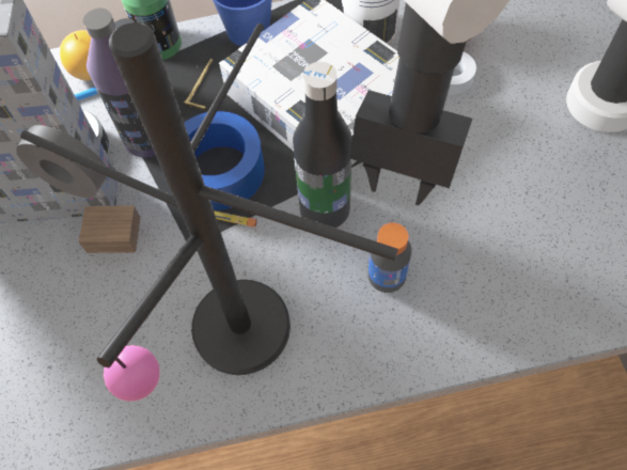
The ball seen at <134, 374> vs the block seen at <109, 229>: is the first one nearer the camera? Return a boolean. -> true
The spot at pixel <71, 72> vs the spot at pixel <429, 28>: is the first one nearer the camera? Return a boolean. -> false
The spot at pixel <584, 10> vs the spot at pixel <157, 370>: is the first one nearer the camera? Return a boolean. -> false
